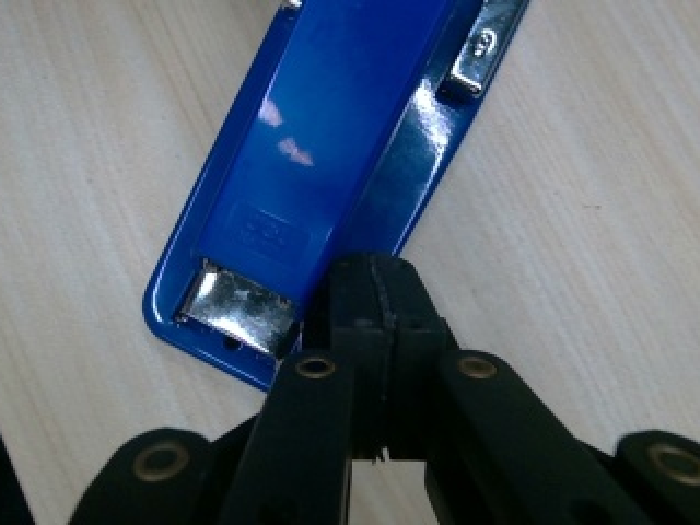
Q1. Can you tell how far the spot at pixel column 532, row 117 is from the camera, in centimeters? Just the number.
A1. 13.2

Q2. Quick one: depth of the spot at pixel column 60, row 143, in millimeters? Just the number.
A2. 122

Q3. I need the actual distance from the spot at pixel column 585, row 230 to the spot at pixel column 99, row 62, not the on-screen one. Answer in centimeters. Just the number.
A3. 13.8

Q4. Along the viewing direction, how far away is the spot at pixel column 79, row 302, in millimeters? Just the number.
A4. 118

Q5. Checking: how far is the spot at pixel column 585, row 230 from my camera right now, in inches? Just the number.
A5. 5.1

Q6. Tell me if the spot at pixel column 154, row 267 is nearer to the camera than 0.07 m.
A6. nope

